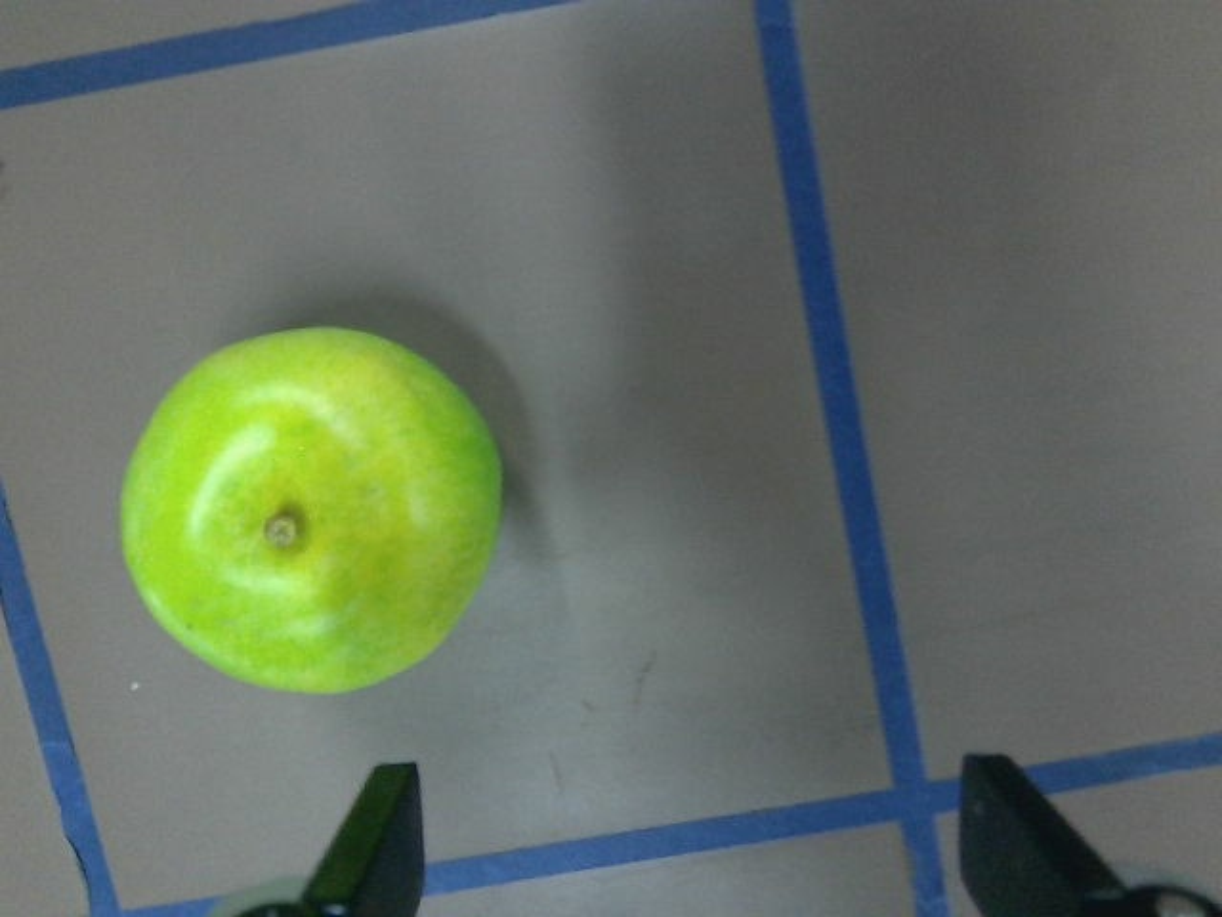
Question: Give me the width of the lime green apple, please. (Unit: m) Tell me briefly.
Answer: About 0.082m across.

Question: Where along the depth axis is the lime green apple, counting from the camera, in m? Tell me briefly.
Answer: Depth: 0.189m.

